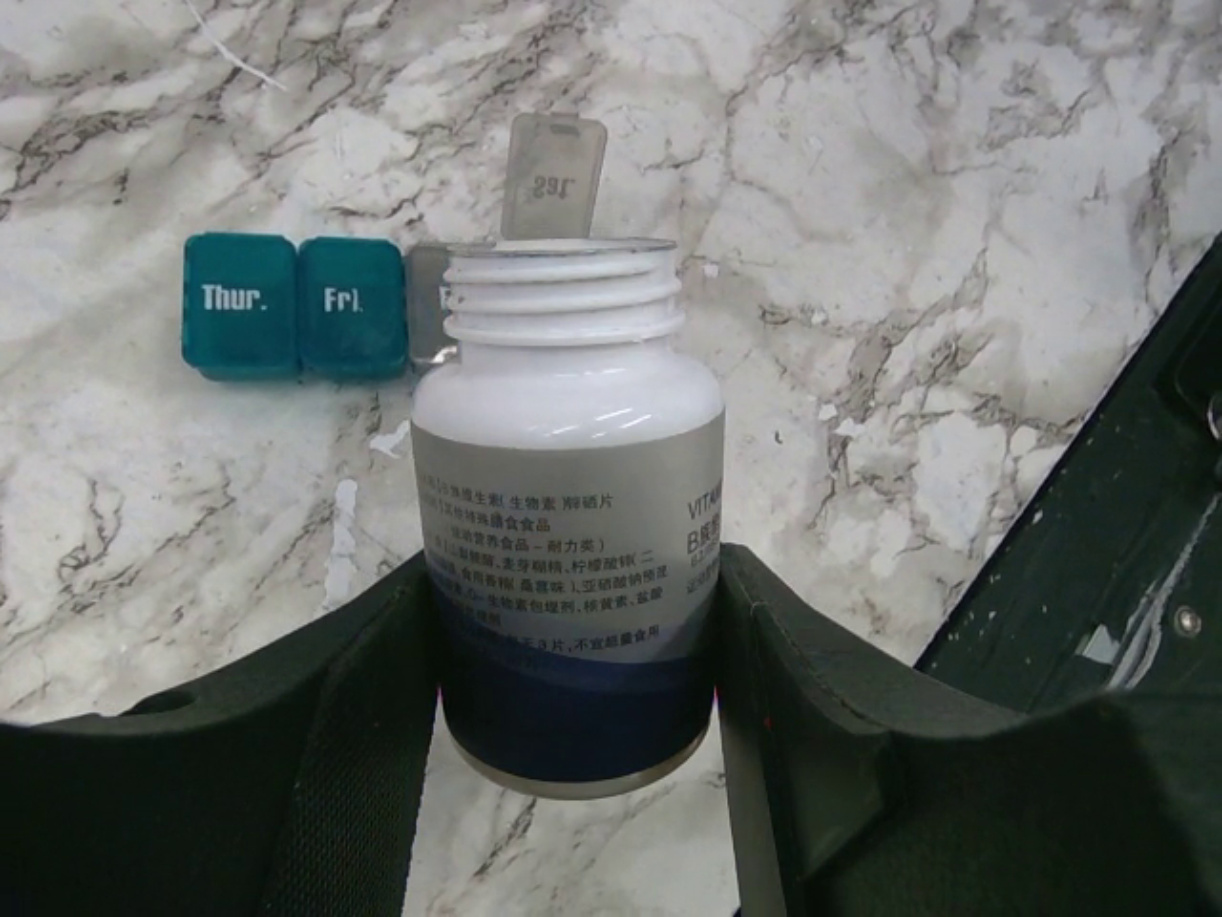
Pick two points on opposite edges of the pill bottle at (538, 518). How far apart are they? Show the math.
Actual size ~ 4.6 cm
Opposite edges: (422, 518), (718, 518)
Size in the image = 718 - 422 = 296 px
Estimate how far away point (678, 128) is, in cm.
28.8
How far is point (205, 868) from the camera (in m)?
0.061
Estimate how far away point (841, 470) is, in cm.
27.2
